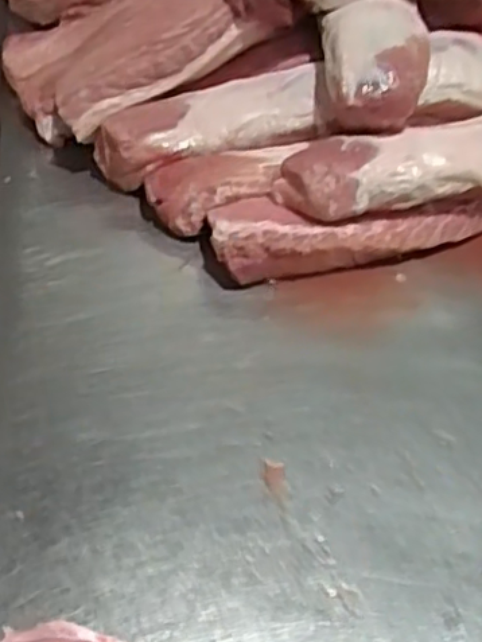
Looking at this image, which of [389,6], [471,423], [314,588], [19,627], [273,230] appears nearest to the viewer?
[19,627]

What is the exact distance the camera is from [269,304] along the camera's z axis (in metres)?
0.865

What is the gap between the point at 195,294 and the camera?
0.865 meters

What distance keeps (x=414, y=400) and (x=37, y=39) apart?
2.649 feet

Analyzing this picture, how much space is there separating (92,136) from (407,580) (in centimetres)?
65.7

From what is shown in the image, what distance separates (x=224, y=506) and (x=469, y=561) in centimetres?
20.4

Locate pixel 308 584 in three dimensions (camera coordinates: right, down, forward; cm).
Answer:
(5.4, 20.8, 60.5)

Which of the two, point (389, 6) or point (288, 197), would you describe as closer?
point (288, 197)

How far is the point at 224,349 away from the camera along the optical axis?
0.796 metres

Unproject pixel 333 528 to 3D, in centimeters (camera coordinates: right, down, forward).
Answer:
(7.7, 17.3, 64.6)

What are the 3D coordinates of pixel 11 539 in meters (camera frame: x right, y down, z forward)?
(-0.185, 0.176, 0.612)

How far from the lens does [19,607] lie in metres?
0.567

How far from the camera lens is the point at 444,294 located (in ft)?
2.928

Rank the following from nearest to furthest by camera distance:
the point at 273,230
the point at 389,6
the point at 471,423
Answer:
the point at 471,423 < the point at 273,230 < the point at 389,6

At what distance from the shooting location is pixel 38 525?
62.3cm

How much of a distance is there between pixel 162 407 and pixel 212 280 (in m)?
0.198

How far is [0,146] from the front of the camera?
109.8cm

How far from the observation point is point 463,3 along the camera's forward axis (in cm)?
115.4

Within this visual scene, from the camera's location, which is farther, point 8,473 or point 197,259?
point 197,259

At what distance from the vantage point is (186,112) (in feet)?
3.228

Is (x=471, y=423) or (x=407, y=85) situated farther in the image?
(x=407, y=85)

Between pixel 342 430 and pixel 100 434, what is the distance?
225 mm

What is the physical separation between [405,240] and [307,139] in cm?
18.6
